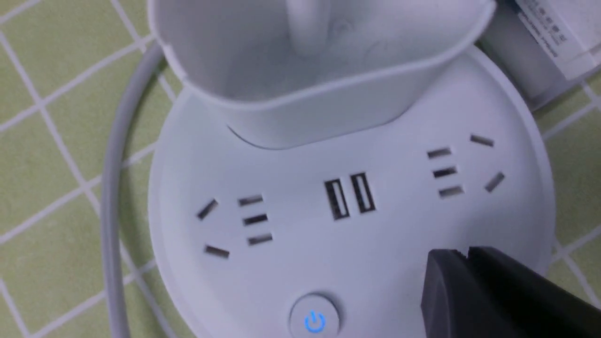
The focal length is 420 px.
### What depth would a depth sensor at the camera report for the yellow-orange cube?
yellow-orange cube not visible

### Checking: how far is the white cup holder at (324, 110) from my camera right now?
9.5 centimetres

### At which pixel can you see the power button, and how far away, in centimeters?
(314, 315), 12.9 centimetres

### What is the distance between the camera and the point at (75, 92)?
17.0 centimetres

### Camera-to-point at (511, 56) range?
15.9 centimetres

